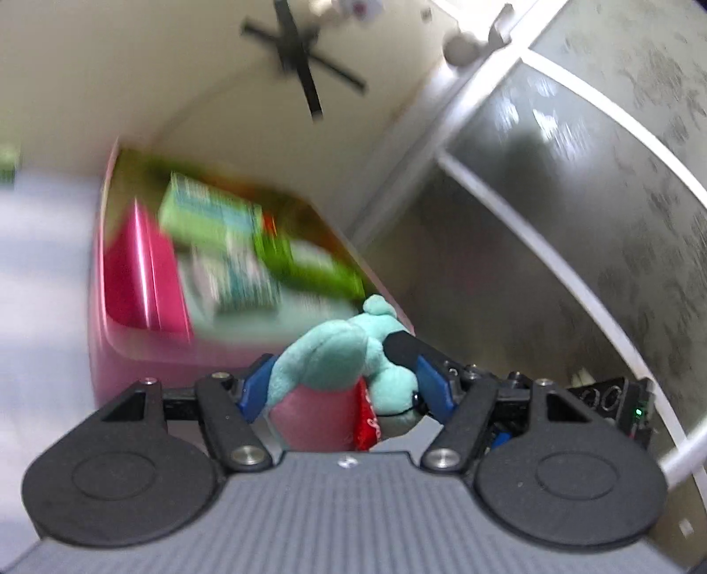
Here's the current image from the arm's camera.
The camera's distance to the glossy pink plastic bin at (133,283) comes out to 153 mm.
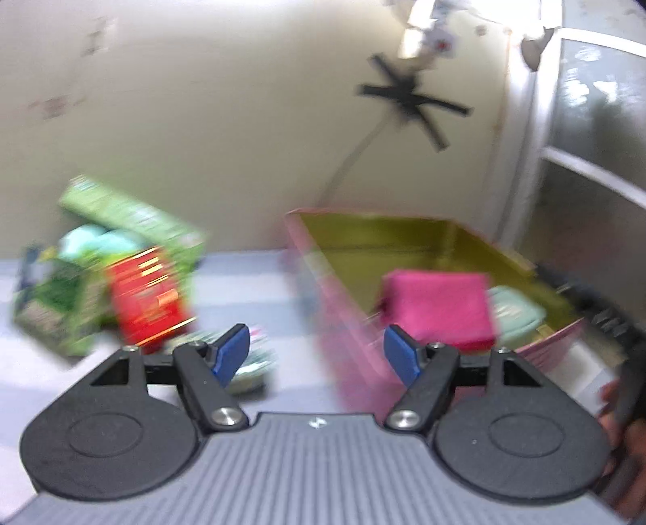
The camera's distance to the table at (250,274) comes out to 341 mm.
